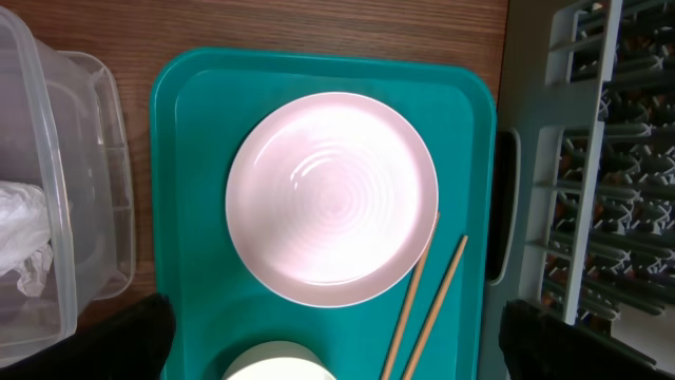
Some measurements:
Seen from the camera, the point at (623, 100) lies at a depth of 14in.
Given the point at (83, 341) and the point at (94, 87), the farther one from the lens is the point at (94, 87).
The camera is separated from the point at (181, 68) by 10in.
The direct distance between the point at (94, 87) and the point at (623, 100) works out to 19in.
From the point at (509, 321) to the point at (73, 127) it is 12in.
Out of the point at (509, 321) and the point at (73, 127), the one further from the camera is the point at (73, 127).
